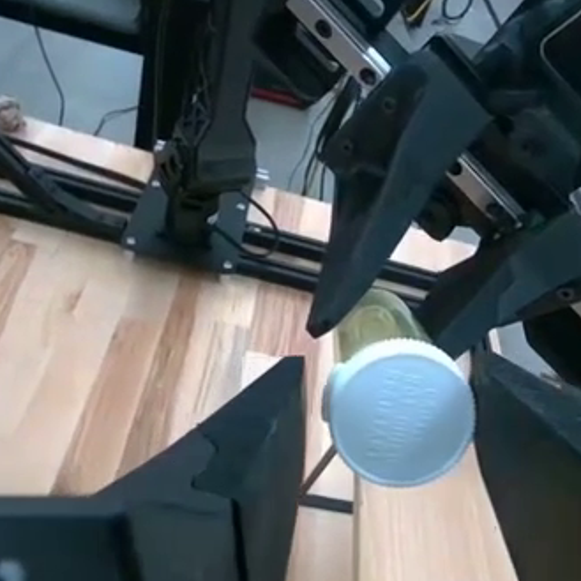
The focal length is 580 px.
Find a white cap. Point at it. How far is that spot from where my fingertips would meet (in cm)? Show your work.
Where the fingertips would meet: at (388, 378), depth: about 10.9 cm
White cap: at (399, 405), depth: about 10.3 cm
Ahead = object depth - fingertip depth = 10.3 - 10.9 = -0.6 cm
Right of the fingertips: about 0.2 cm
Down from the fingertips: about 0.4 cm
Total distance = sqrt(ahead^2 + right^2 + down^2) = sqrt((-0.6)^2 + 0.2^2 + 0.4^2) = 0.7 cm
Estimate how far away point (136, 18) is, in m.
0.863
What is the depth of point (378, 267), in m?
0.154
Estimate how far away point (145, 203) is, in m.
0.651
